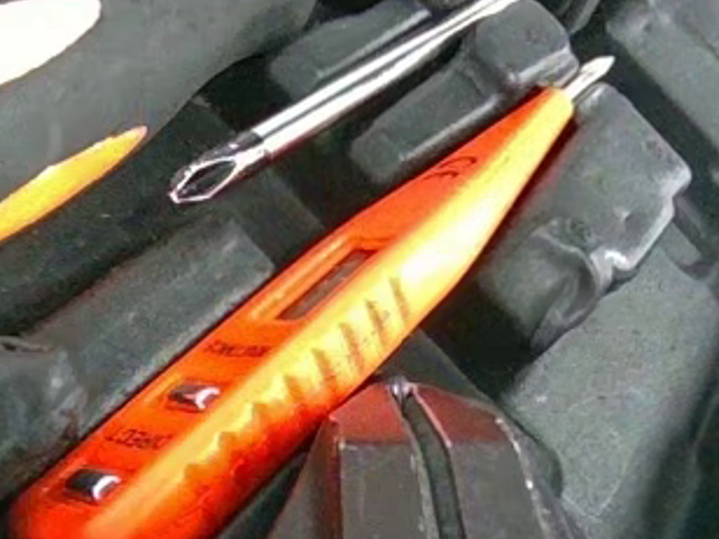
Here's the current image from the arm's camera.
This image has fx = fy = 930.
- Compute the depth of pixel x=528, y=341 in camera coordinates. Measure in centimeters.
- 11.8cm or so.
- Tell me the distance between pixel x=71, y=243 and pixel x=615, y=404. Measure in centimeters.
- ~7.8cm
- Tell me how far it is between pixel x=456, y=187 and pixel x=496, y=208. Measure in centimeters.
- They're about 0.6cm apart.
- I want to know how far pixel x=71, y=243 is from the camera. Measure in centimeters.
- The camera is 11.1cm from pixel x=71, y=243.
- Work out how far pixel x=610, y=486 is from pixel x=528, y=341. Measure in centimeters.
- It's about 2.6cm.
- What distance is pixel x=610, y=486 from the camera at in centimeters?
- Roughly 12.6cm.
- Can you tell how far pixel x=414, y=537 is from the camera in centimeters?
- Around 6.6cm.
